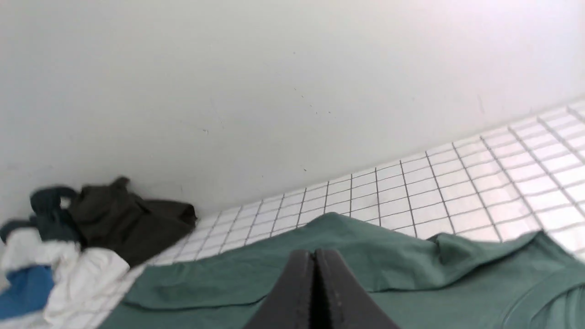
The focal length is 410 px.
Of the spot at (462, 226) and the wall seen at (274, 91), the one in front from the camera's view is the spot at (462, 226).
The picture puts the spot at (49, 85) at a depth of 0.800 m.
Between the spot at (485, 202) and the spot at (97, 140), the one that lies farther from the camera is the spot at (97, 140).
The distance from the camera to the spot at (496, 198) is 0.595 m.
Between the spot at (378, 53) and the wall seen at (274, 91), the distance is 0.196 m.
The front-to-back separation from the spot at (276, 292) back to the spot at (378, 53) is 0.625 m.
